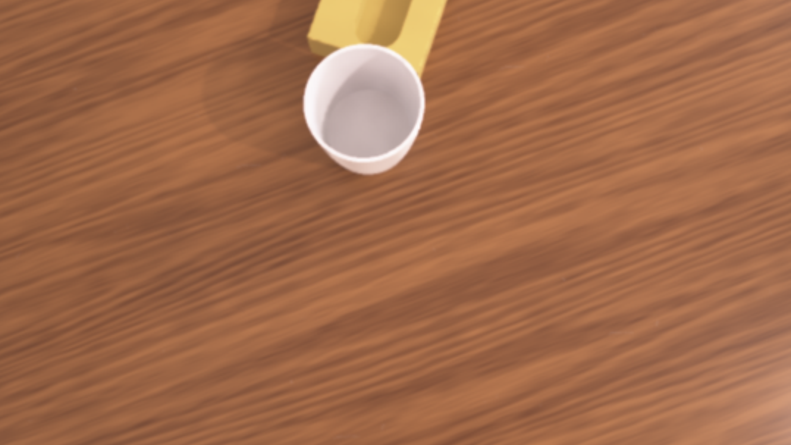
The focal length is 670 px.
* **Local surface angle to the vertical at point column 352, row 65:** 5 deg
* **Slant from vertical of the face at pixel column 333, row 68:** 4 deg
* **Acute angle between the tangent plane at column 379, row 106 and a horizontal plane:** 0 deg
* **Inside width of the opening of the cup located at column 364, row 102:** 58 millimetres
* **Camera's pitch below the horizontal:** 82 deg
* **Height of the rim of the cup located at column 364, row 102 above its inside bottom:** 51 millimetres
